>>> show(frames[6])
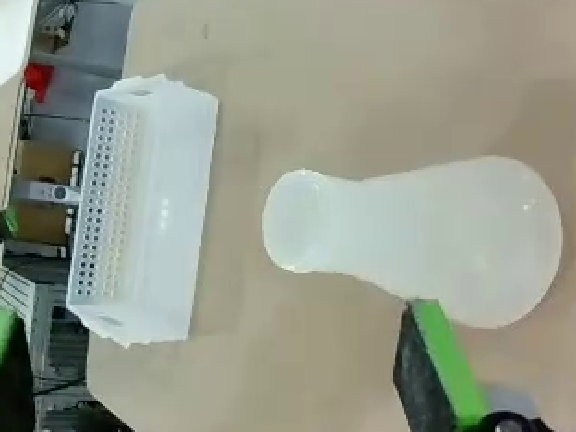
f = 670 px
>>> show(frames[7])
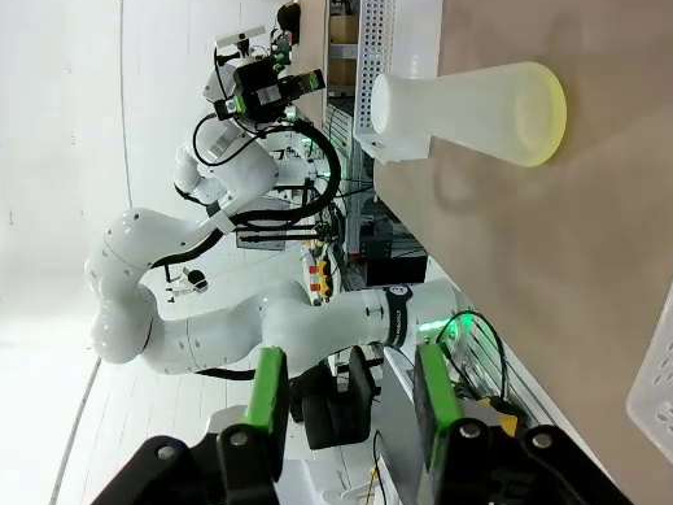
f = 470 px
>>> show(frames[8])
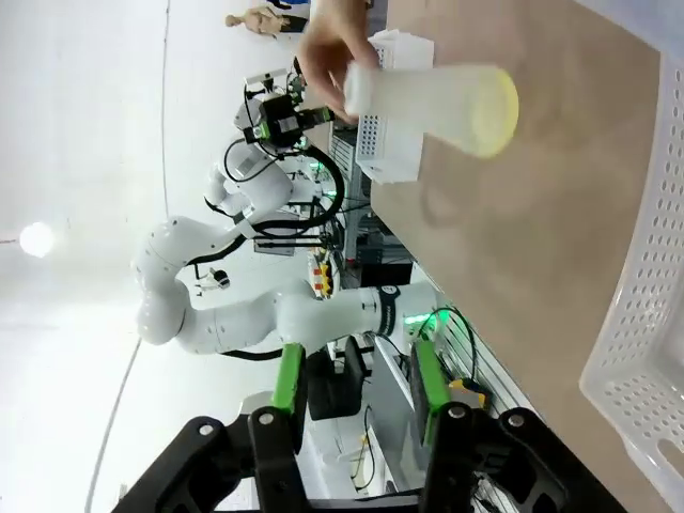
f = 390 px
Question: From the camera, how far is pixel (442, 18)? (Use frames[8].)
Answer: From where the picture was taken, pixel (442, 18) is about 0.56 metres away.

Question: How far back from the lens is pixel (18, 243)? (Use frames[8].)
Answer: Pixel (18, 243) has a depth from the camera of 3.86 metres.

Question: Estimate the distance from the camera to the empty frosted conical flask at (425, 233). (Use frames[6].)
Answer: The empty frosted conical flask at (425, 233) lies at roughly 0.33 metres from the camera.

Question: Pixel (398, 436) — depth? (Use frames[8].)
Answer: Seen from the camera, pixel (398, 436) lies at a depth of 1.09 metres.

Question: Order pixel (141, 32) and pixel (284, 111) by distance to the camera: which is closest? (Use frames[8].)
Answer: Pixel (141, 32) and pixel (284, 111) differ in depth, and the closer of them is pixel (284, 111).

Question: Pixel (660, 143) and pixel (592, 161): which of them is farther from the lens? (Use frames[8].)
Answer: Out of pixel (660, 143) and pixel (592, 161), the one further from the camera is pixel (592, 161).

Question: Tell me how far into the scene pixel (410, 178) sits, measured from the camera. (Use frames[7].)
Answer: The camera sees pixel (410, 178) at a depth of 0.81 metres.

